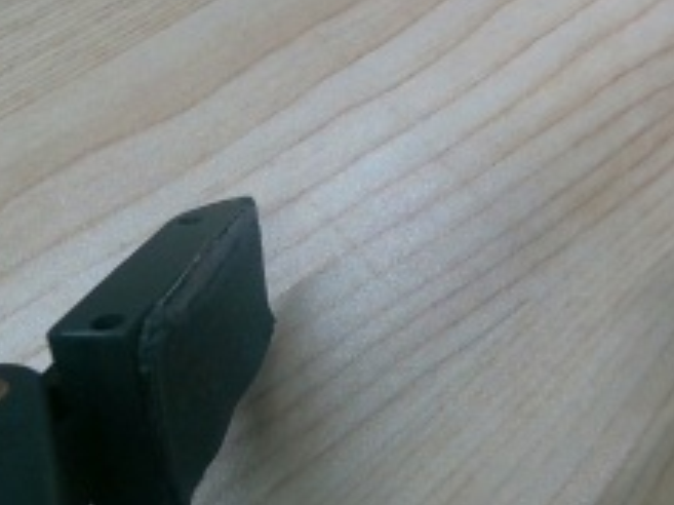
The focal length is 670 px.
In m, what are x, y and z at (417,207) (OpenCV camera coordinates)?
(0.014, -0.008, 0.116)

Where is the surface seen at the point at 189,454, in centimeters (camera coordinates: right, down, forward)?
(-1.6, 2.2, 7.7)

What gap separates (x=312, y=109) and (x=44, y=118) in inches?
1.94

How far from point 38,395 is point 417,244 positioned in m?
0.06

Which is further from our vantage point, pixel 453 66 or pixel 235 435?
pixel 453 66

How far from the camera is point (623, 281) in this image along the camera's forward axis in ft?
0.34

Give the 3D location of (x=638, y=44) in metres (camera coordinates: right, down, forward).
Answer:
(0.059, -0.041, 0.123)

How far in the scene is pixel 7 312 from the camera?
119 millimetres

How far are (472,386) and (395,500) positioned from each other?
0.80 inches

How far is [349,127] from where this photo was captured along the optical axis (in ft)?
0.41

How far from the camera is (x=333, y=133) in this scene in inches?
4.90

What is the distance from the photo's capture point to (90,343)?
0.228 ft

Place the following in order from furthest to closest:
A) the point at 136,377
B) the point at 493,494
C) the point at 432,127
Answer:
the point at 432,127 → the point at 493,494 → the point at 136,377

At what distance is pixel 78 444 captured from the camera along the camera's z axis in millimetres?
72

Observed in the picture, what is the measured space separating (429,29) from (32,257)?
82 mm

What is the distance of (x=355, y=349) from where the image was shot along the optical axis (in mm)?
107

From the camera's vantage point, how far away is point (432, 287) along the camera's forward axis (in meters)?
0.11

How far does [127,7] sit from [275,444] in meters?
0.09

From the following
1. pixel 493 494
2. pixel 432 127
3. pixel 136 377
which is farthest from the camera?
pixel 432 127

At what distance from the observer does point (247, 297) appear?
9.3 cm

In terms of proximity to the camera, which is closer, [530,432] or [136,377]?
[136,377]

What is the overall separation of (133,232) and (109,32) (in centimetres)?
4.6
